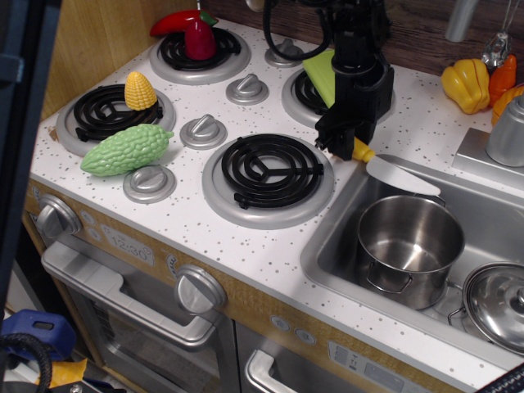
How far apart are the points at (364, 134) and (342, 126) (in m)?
0.06
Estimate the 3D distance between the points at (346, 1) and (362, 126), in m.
0.18
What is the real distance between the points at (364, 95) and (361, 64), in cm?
2.8
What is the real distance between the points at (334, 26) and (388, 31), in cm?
4.8
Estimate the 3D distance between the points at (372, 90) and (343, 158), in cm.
9.2
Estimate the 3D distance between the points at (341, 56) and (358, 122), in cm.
10.2
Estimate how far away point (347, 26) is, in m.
0.42
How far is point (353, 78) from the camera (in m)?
0.44
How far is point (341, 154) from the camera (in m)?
0.51
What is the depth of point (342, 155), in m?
0.50
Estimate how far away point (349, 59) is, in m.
0.43
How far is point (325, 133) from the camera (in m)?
0.47
